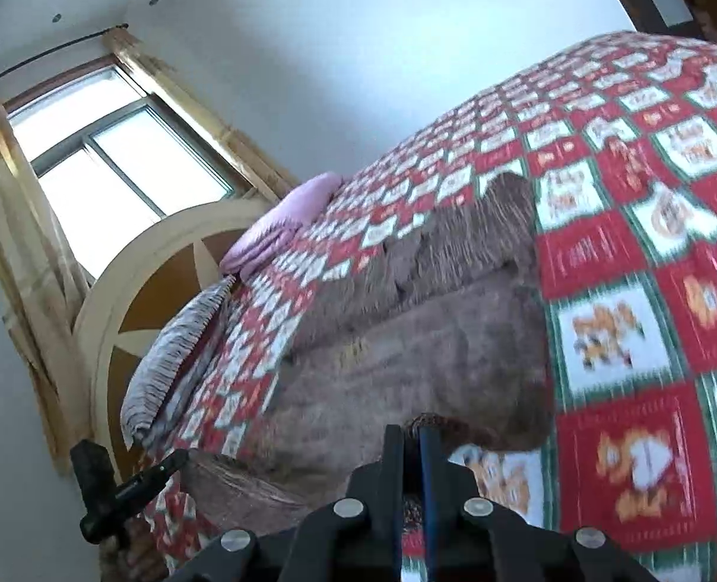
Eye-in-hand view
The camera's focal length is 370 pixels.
Work out how far pixel x=115, y=322 is from the camera's viewpoint.
A: 92.2 inches
B: 47.0 inches
Answer:
B
When you look at this photo, can you tell me which of the two, pixel x=507, y=248 or pixel x=211, y=447, is positioned farther away from the camera that took it?
A: pixel x=507, y=248
B: pixel x=211, y=447
Answer:
B
Does pixel x=136, y=283 sit beyond the 74 inches mark from the camera?
A: No
B: Yes
Answer:
A
Camera distance of pixel x=405, y=175?
A: 13.6 inches
B: 8.2 inches
C: 37.4 inches
D: 22.6 inches
Answer:
C
From the camera's viewpoint, is pixel x=364, y=145 closer in than pixel x=234, y=327?
A: Yes
B: No
Answer:
B
